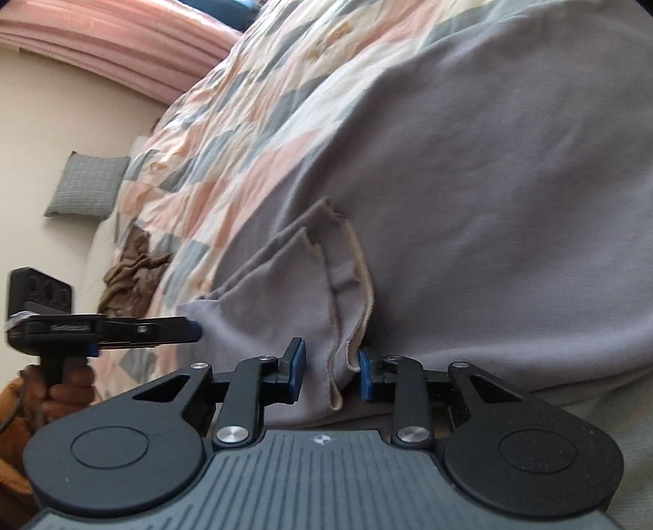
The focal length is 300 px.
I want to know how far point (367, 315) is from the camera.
About 140mm
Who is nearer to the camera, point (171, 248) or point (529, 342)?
Point (529, 342)
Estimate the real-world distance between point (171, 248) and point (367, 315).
About 631mm
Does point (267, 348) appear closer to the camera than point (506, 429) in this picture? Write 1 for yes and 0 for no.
0
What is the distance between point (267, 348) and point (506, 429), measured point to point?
About 141mm
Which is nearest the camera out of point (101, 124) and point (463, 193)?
Point (463, 193)
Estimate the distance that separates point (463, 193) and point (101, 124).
About 2025mm
